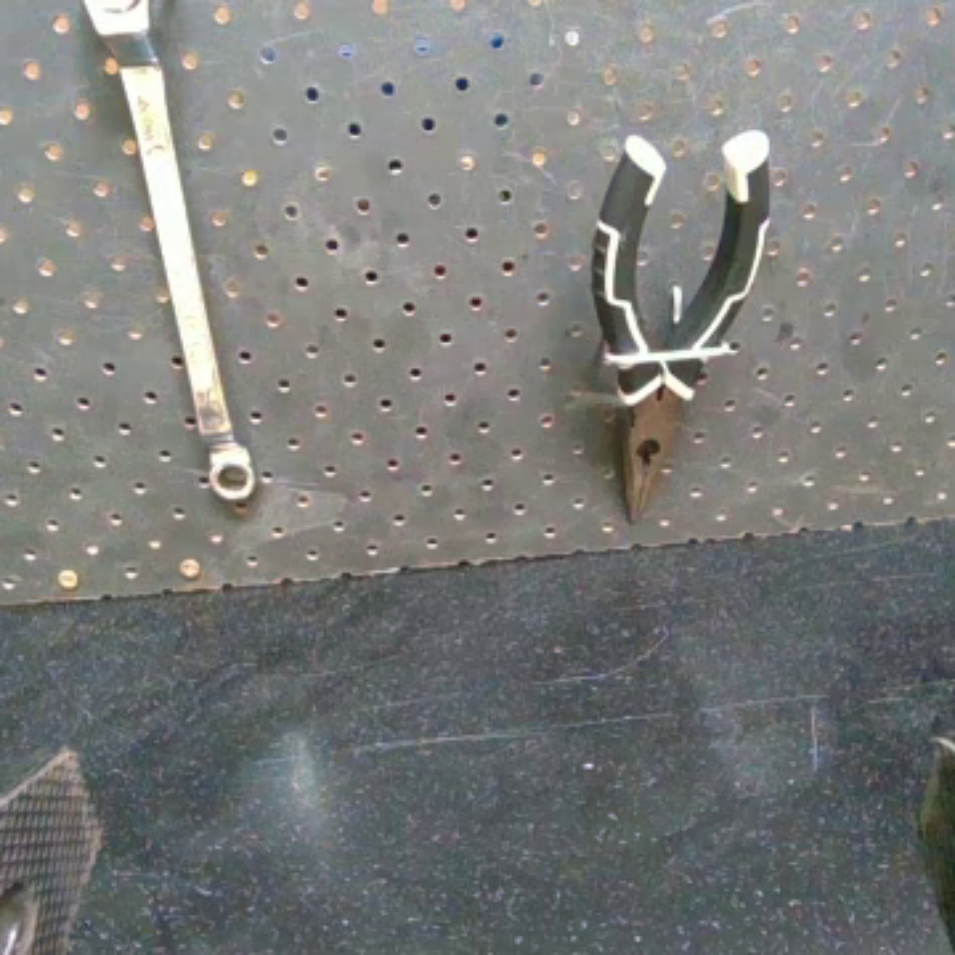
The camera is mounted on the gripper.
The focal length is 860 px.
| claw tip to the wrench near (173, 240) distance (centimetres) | 26.5 |
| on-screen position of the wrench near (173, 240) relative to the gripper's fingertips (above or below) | above |
